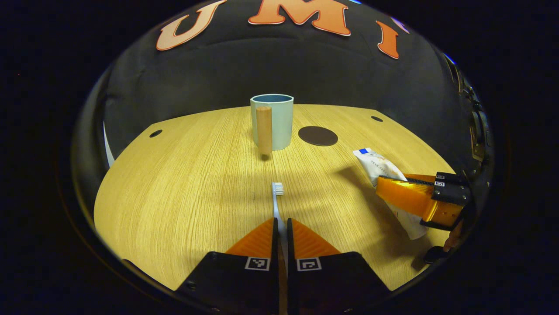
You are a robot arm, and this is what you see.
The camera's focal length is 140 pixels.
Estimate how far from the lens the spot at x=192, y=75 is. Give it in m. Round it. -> 0.24
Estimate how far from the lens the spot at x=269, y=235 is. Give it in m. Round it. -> 0.09
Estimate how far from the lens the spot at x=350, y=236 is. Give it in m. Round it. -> 0.10
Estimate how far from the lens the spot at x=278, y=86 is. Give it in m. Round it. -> 0.31
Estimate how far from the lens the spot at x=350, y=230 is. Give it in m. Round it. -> 0.11
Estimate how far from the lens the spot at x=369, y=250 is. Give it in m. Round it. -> 0.09
